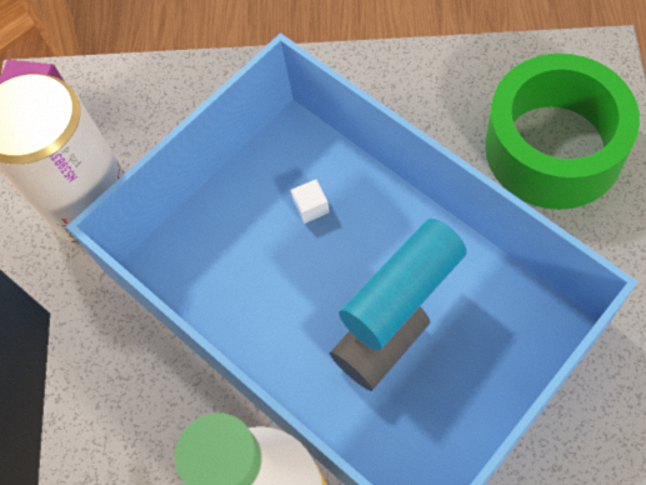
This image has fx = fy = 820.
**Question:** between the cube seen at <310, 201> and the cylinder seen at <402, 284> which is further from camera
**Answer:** The cube

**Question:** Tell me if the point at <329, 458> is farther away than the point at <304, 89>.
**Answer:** No

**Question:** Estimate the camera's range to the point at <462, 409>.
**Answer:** Around 53.3 centimeters

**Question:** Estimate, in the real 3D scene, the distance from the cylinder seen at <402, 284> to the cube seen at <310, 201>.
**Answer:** Around 11.9 centimeters

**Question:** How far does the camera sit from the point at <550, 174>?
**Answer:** Around 55.0 centimeters

